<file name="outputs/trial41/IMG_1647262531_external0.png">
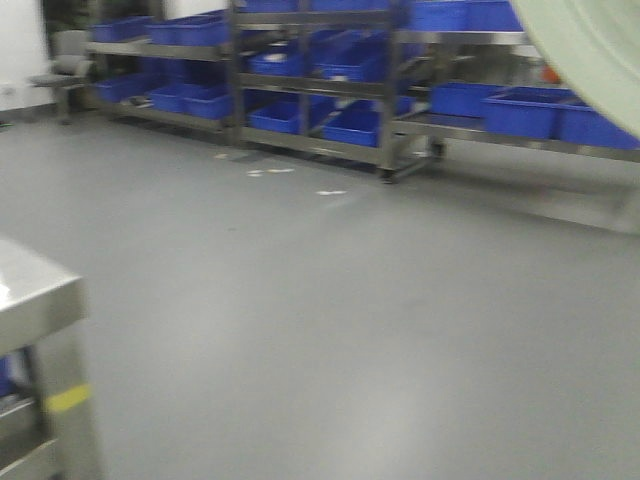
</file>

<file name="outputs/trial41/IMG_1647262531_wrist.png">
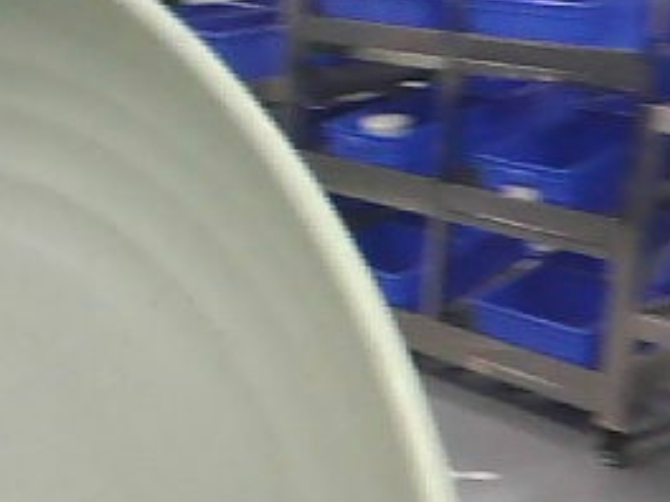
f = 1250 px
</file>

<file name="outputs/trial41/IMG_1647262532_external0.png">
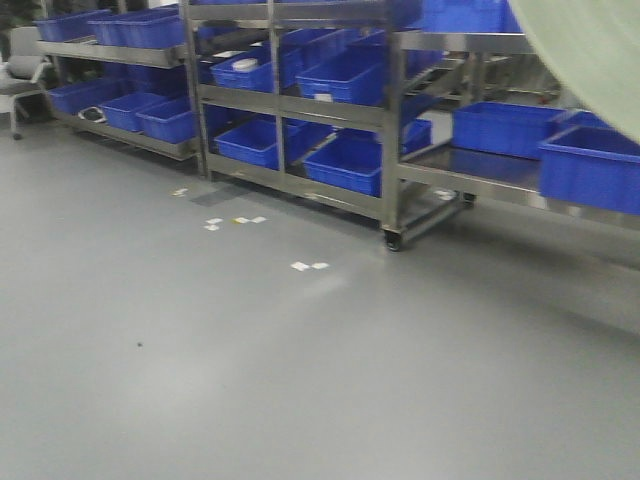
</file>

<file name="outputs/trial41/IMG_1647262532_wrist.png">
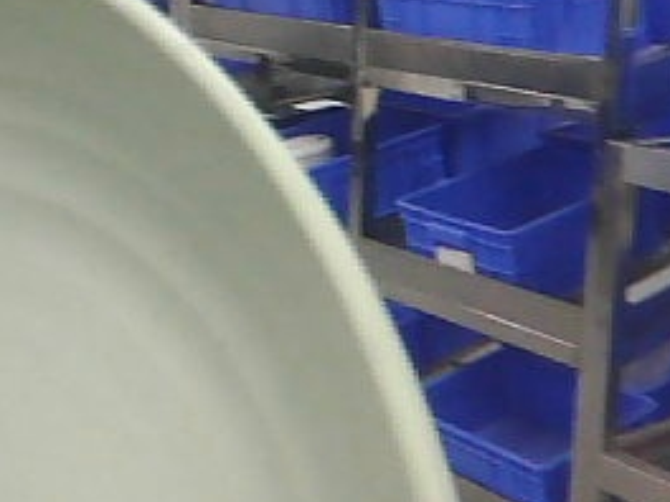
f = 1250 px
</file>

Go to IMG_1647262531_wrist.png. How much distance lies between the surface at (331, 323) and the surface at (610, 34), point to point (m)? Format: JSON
{"value_m": 2.792}

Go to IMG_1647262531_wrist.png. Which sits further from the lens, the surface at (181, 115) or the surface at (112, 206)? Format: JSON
{"value": "surface at (112, 206)"}

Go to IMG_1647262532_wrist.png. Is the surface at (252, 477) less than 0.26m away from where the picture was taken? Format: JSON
{"value": true}

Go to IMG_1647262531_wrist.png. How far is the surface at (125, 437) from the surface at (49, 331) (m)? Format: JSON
{"value_m": 0.021}

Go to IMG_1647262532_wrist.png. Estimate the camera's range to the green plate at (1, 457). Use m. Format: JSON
{"value_m": 0.177}

